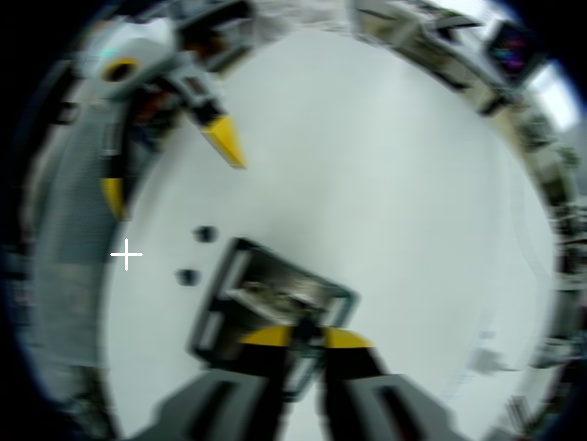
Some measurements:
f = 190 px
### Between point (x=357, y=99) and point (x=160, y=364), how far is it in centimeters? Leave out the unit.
46.7

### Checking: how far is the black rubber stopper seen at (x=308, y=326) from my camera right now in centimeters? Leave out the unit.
11.5

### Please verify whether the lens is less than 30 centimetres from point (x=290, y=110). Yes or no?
Yes.

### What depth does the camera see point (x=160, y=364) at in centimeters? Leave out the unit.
16.4

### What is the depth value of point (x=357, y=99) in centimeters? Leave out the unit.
22.8

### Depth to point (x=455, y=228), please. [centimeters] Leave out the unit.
20.5

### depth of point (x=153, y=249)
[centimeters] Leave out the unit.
18.7

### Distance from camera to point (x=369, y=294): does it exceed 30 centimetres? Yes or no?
No.

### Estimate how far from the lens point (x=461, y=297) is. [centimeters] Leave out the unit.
19.2

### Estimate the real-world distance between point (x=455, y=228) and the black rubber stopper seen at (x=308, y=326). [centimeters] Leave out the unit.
23.3

